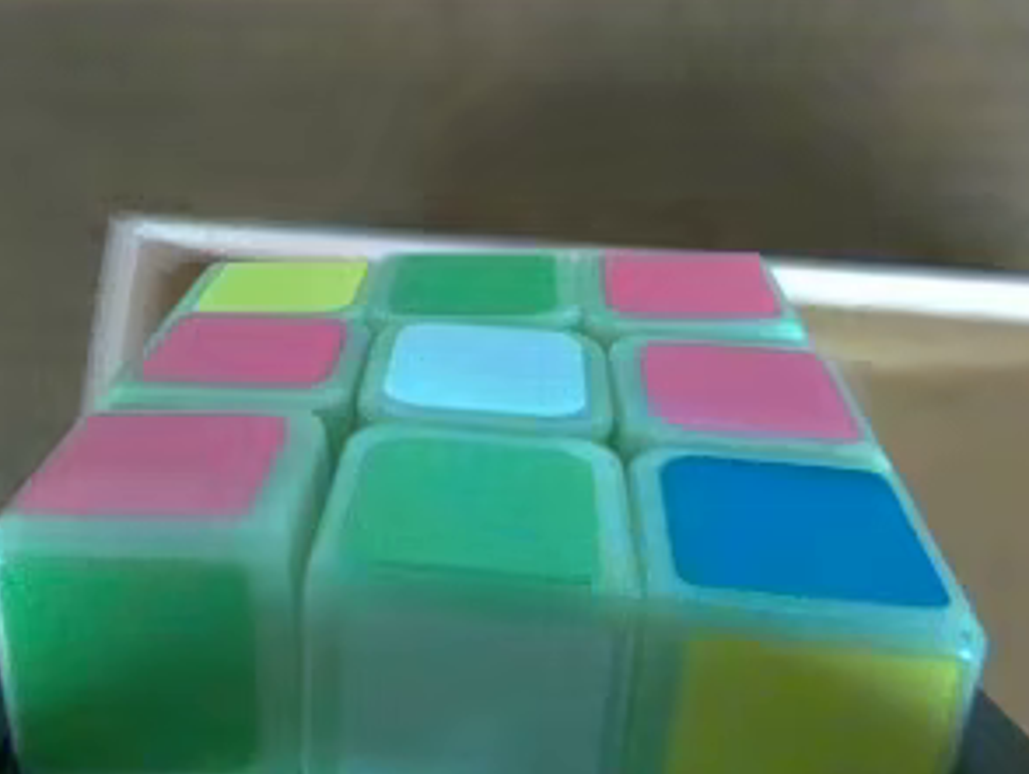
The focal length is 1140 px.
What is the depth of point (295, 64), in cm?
27.8
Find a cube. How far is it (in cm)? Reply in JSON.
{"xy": [474, 579], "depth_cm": 6.4}
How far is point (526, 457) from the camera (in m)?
0.076
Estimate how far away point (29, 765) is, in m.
0.069
